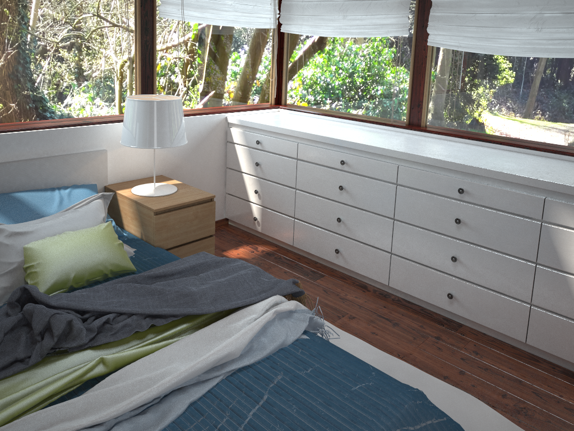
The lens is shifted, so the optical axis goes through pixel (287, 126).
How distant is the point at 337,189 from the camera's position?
313 centimetres

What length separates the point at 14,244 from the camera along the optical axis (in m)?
2.22

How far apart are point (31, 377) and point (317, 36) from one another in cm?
312

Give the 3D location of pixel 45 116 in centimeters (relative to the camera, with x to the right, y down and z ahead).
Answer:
(-147, -6, 298)

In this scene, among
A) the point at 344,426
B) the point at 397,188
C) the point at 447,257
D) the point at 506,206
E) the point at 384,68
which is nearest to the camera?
the point at 344,426

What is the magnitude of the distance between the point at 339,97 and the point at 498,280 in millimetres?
1906

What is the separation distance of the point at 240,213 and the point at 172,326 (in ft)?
6.38

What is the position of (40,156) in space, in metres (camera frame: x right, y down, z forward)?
(-1.44, 0.18, 2.85)

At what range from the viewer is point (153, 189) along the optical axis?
3.04 metres

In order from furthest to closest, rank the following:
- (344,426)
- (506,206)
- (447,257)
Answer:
(447,257) → (506,206) → (344,426)

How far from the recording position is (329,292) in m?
2.94

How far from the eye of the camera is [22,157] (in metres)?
2.78

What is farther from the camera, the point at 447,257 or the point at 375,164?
the point at 375,164

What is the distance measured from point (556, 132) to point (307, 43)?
6.65 ft

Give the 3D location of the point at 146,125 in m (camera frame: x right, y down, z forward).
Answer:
(-0.81, 0.00, 2.83)

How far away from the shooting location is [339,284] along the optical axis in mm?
3040

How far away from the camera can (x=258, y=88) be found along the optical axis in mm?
4234

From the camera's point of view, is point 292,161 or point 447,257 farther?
point 292,161

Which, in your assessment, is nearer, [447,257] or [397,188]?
[447,257]

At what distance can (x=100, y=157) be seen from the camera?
308 centimetres

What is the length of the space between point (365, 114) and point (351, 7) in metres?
0.82

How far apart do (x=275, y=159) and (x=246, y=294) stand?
1523 mm

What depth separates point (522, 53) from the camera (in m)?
2.88
